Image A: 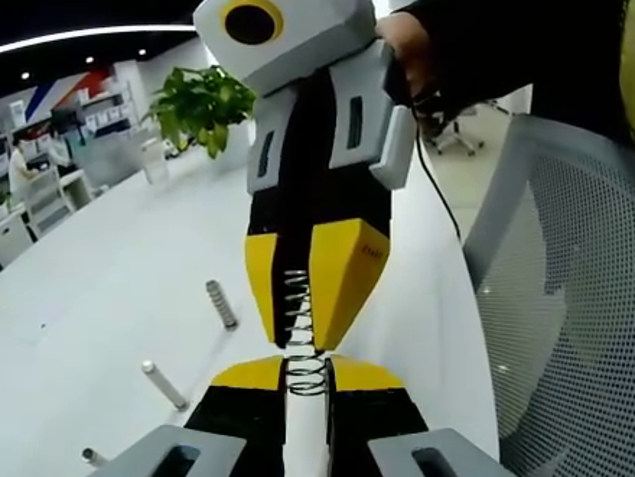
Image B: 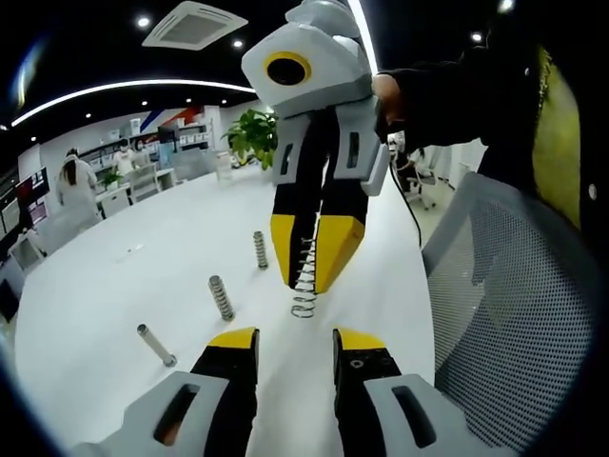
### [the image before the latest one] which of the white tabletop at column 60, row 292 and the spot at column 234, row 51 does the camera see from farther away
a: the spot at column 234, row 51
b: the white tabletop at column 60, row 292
b

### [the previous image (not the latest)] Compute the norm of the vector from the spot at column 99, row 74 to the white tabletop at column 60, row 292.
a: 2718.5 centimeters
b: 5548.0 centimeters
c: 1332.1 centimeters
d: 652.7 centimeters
d

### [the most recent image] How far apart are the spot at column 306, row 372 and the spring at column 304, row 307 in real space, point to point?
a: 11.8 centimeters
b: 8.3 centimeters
b

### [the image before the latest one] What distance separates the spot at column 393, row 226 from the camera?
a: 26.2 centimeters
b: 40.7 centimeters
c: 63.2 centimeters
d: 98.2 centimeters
b

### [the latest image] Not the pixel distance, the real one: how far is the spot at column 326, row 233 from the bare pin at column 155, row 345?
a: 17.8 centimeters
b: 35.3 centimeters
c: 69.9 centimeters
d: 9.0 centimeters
a

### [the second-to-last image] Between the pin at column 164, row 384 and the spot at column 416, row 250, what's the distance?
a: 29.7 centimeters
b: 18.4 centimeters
a

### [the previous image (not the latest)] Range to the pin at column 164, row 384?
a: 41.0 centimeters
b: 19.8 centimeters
b

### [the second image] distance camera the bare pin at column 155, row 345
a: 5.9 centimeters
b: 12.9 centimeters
b

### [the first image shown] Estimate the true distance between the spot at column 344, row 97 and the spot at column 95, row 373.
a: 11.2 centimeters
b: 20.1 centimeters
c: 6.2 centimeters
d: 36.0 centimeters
d

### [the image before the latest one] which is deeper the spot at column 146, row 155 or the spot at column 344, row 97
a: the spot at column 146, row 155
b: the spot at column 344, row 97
a

